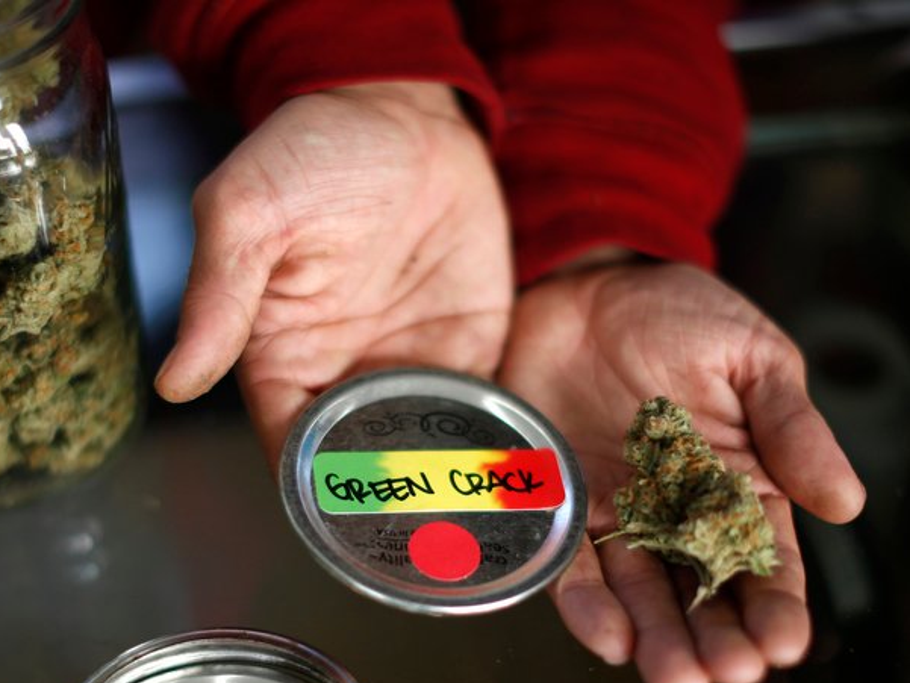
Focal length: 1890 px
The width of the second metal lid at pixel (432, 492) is nine centimetres.
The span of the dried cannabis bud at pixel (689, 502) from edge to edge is four centimetres.
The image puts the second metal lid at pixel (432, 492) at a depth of fifty-four centimetres.
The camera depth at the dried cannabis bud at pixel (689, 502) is fifty-one centimetres.
